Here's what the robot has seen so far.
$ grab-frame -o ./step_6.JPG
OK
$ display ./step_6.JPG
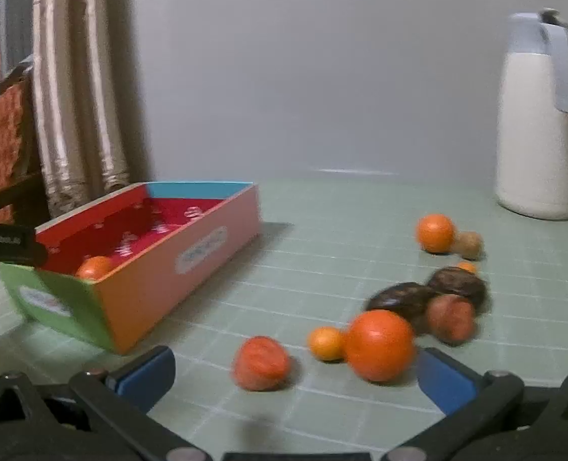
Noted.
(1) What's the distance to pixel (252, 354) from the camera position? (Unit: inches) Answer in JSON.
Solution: {"answer_in": 7.9}
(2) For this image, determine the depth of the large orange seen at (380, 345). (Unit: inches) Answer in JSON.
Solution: {"answer_in": 7.2}
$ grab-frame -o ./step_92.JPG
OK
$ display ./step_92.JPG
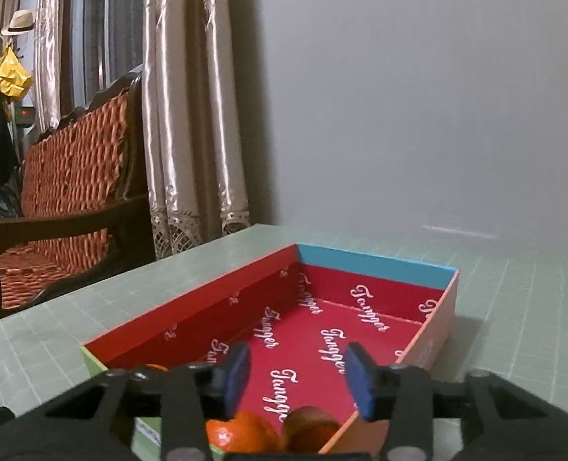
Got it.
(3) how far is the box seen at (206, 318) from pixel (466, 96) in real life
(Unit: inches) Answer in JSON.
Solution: {"answer_in": 18.6}
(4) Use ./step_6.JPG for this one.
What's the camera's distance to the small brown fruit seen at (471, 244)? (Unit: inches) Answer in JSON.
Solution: {"answer_in": 12.5}
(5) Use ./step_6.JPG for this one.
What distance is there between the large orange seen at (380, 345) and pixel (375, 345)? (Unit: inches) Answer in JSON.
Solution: {"answer_in": 0.1}
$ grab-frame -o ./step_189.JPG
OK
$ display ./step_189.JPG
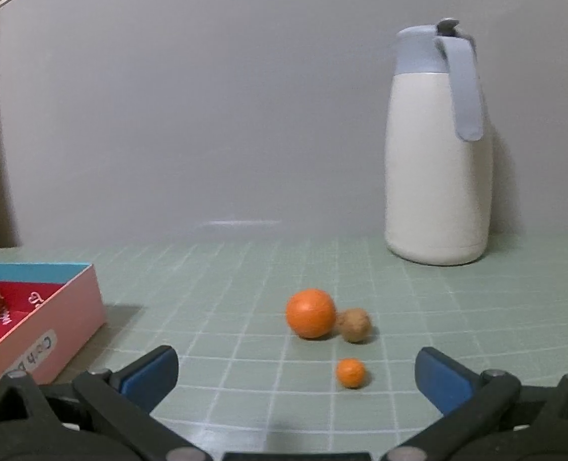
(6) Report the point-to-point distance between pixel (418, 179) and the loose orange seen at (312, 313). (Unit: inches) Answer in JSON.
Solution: {"answer_in": 7.9}
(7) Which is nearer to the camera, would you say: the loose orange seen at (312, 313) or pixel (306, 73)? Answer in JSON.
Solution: {"answer": "loose orange seen at (312, 313)"}
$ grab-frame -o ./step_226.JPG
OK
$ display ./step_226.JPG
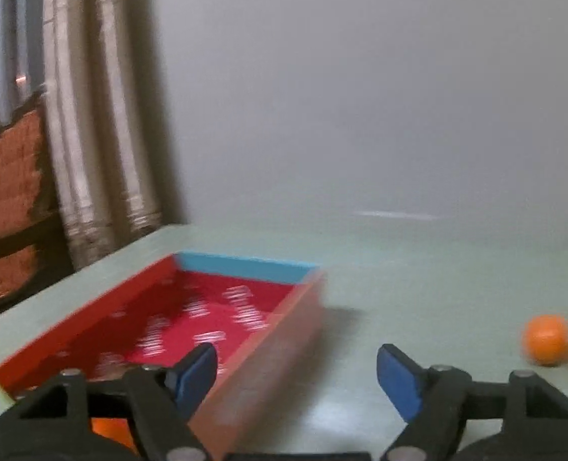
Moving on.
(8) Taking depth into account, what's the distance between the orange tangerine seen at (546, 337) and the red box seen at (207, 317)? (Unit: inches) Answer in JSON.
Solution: {"answer_in": 12.2}
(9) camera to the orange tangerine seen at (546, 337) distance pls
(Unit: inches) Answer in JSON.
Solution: {"answer_in": 8.6}
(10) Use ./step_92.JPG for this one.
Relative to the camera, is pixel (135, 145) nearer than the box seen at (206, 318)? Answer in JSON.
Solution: {"answer": false}
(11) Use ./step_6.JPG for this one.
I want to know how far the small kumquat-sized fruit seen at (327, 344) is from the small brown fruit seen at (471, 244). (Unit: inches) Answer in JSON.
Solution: {"answer_in": 7.4}
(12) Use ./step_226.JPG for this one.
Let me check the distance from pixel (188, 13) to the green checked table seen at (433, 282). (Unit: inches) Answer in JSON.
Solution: {"answer_in": 25.4}
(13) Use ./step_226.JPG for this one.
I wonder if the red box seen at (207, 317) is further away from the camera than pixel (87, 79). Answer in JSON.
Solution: {"answer": false}
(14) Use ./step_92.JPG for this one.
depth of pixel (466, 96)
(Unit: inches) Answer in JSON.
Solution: {"answer_in": 19.2}
